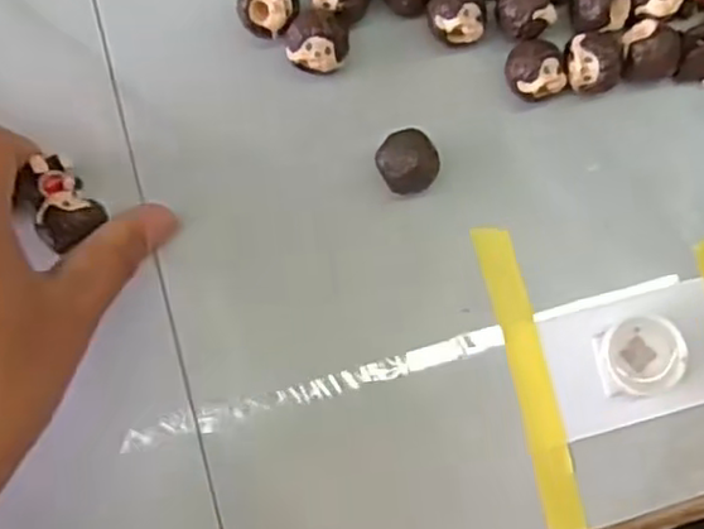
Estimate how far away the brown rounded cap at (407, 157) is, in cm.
34.6
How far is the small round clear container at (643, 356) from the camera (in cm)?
34.3
